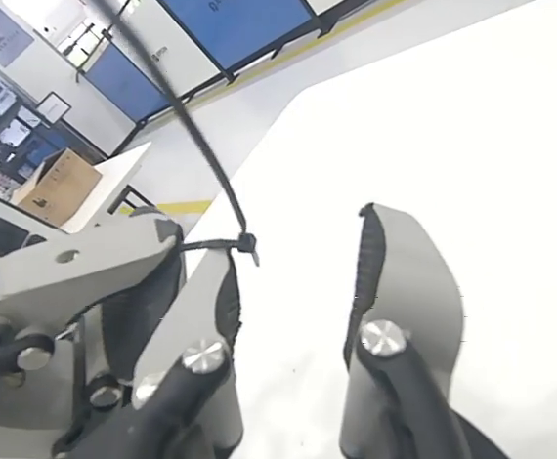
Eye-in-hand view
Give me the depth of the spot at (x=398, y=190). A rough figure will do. 14 inches
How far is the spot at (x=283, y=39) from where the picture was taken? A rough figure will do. 127 inches
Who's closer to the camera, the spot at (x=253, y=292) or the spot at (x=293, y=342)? the spot at (x=293, y=342)
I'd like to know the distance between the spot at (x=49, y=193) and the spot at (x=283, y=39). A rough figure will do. 88 inches
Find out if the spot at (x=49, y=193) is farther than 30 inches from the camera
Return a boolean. true
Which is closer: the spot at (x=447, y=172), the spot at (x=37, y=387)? the spot at (x=37, y=387)
